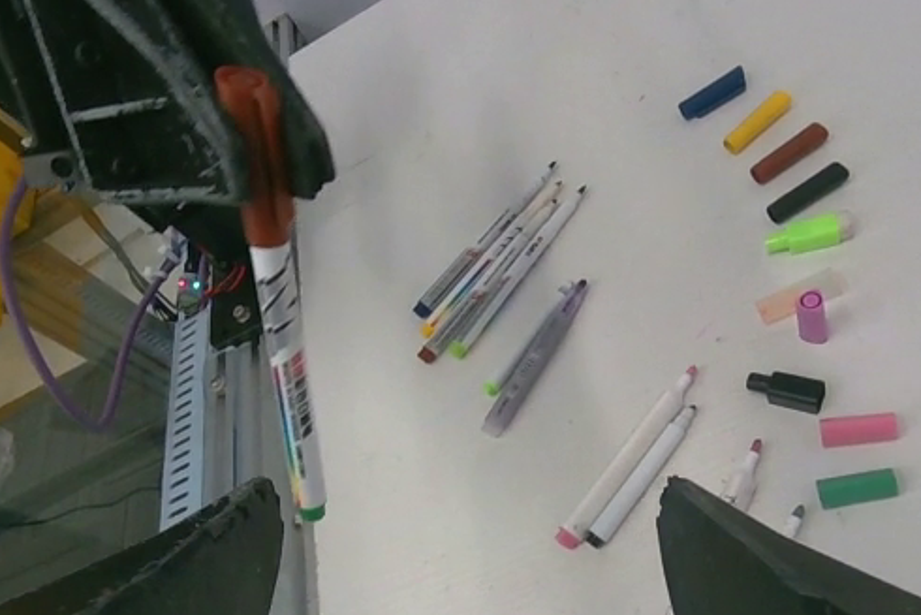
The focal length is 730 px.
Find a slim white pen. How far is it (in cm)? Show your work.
Pixel: (670, 403)
Opposite edges: (562, 546), (696, 371)
Span in pixels = sqrt((696 - 562)**2 + (546 - 371)**2) = 220 px
Actual span ~ 11.0 cm
Distance = focal length * actual span / span in pixels = 730 * 11.0 / 220 = 36.5 cm
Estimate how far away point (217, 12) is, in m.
0.181
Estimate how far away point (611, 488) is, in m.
0.356
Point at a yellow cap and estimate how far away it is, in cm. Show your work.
Pixel: (779, 102)
Opposite edges: (727, 149), (788, 95)
Span in pixels = sqrt((788 - 727)**2 + (149 - 95)**2) = 81 px
Actual span ~ 4.5 cm
Distance = focal length * actual span / span in pixels = 730 * 4.5 / 81 = 40.6 cm
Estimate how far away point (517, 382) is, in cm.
40.6
